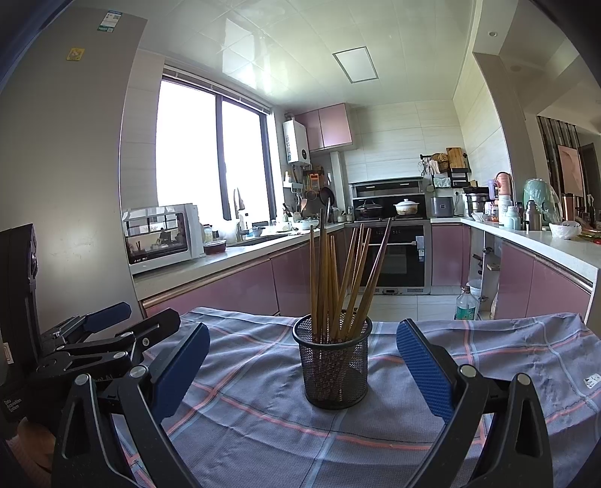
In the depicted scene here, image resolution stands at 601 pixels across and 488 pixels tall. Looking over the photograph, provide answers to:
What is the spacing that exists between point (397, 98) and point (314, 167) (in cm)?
147.6

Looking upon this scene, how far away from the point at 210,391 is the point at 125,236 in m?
0.744

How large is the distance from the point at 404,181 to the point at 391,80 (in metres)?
1.221

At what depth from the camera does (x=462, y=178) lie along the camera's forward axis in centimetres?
214.7

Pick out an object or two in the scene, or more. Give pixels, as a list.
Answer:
- fridge wall [75, 169]
- black mesh cup [333, 366]

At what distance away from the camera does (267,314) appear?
118.0cm

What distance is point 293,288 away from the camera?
1447 mm

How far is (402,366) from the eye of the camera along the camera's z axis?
283 millimetres

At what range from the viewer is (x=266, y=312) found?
1.173 metres

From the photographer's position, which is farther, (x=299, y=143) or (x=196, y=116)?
(x=299, y=143)

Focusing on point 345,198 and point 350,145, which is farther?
point 345,198

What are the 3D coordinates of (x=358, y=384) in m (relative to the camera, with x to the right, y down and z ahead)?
(0.067, 0.146, 0.237)

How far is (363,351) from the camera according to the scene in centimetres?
23.1

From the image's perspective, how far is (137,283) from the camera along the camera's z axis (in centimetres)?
60.6

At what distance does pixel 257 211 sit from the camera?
235.4 centimetres

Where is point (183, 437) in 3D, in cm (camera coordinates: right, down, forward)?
(-13.8, 20.8, 18.3)

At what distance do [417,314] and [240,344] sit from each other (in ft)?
6.189

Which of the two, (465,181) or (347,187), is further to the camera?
(347,187)
